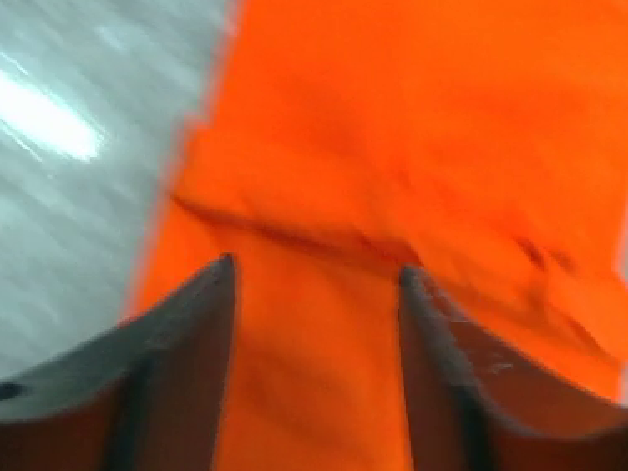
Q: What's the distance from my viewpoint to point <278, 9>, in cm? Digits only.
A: 26.1
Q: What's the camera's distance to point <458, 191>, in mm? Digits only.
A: 286
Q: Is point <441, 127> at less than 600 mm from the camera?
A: yes
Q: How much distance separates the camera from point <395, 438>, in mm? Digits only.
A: 278
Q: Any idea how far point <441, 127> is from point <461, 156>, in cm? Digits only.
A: 1.6
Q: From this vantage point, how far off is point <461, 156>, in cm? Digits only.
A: 28.5
